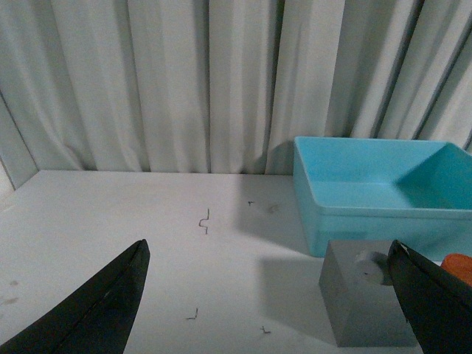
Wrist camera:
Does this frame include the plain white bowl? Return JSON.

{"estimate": false}

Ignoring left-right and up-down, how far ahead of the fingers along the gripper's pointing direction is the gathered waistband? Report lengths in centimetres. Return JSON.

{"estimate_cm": null}

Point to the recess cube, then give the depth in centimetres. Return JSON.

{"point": [361, 310], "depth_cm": 29.3}

